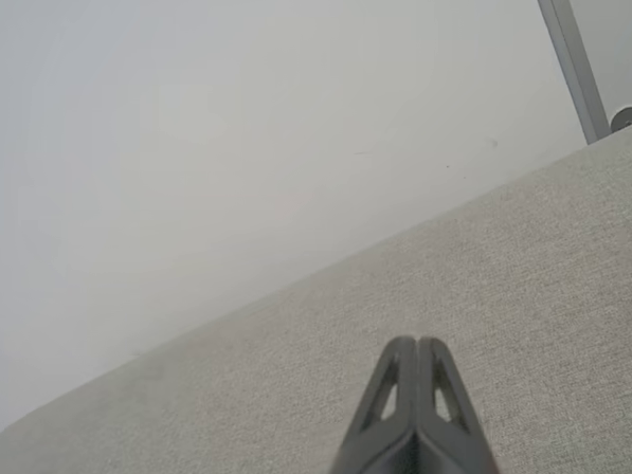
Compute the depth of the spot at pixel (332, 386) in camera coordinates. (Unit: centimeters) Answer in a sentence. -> Its depth is about 31.7 cm.
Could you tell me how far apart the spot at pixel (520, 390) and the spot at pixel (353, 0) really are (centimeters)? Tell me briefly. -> Somewhere around 48.0 cm.
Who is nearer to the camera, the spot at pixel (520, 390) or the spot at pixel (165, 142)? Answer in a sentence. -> The spot at pixel (520, 390) is nearer the lens.
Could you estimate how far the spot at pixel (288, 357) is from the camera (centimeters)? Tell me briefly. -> Maybe 37.5 cm.
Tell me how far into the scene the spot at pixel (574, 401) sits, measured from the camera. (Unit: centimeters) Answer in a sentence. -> It's about 21.2 cm away.
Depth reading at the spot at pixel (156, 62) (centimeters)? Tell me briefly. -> About 66.0 cm from the camera.
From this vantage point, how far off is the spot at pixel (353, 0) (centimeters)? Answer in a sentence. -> It's 57.9 cm away.
